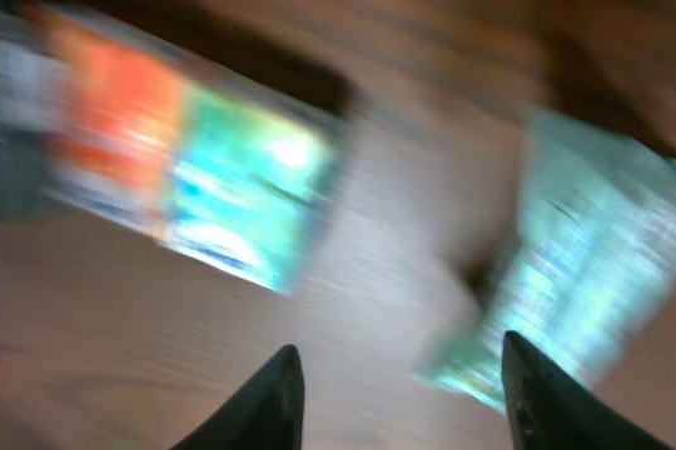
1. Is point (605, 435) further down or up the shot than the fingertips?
down
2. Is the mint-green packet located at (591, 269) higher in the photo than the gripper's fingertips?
yes
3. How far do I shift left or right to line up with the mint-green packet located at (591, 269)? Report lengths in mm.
right: 66 millimetres
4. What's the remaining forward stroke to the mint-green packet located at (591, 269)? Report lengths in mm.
about 43 millimetres
